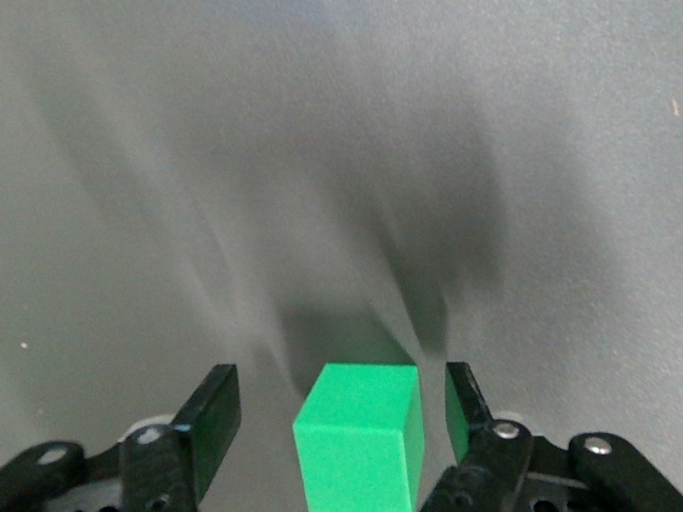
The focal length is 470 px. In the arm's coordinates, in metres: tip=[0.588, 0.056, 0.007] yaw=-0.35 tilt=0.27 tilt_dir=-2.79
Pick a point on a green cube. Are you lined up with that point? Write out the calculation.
Green cube: pixel (357, 427)
Where the gripper would land: (342, 403)
Offset right in the picture ≈ 0.013 m
Offset up in the picture ≈ 0.012 m (measured in the arm's xy plane; from this camera angle, the point appears below the landing spot)
Picture right, in the arm's axes = (cos(yaw), sin(yaw)) = (cos(-0.35), sin(-0.35)) = (0.939, -0.343)
Picture up, in the arm's axes = (-sin(yaw), cos(yaw)) = (0.343, 0.939)
Move = offset right × picture right + offset up × picture up = 0.013 × (0.939, -0.343) + 0.012 × (0.343, 0.939) = (0.016, 0.007) m
Goal = tip + move = (0.588, 0.056) + (0.016, 0.007) = (0.604, 0.063) m
Length of the move = √(0.016² + 0.007²) = 0.017 m
Lined up (within 0.02 m)? 0.017 < 0.02, so yes
